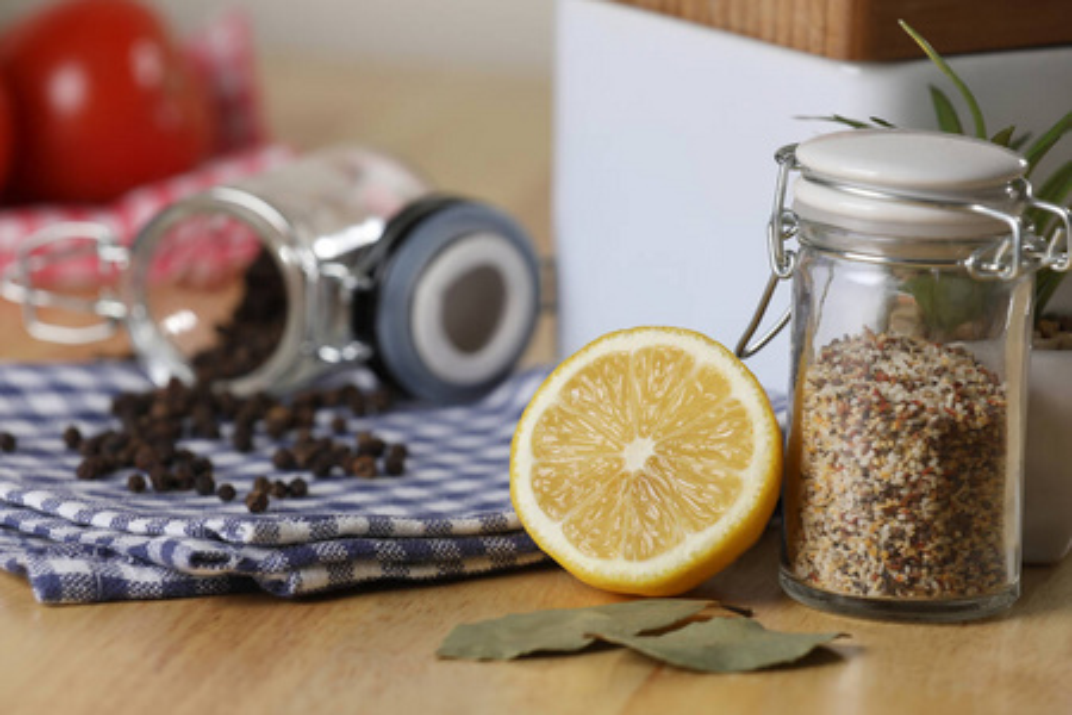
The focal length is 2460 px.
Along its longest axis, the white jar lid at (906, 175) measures five centimetres.
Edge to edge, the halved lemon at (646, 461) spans six centimetres.
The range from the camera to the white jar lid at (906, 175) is fifty-one centimetres.
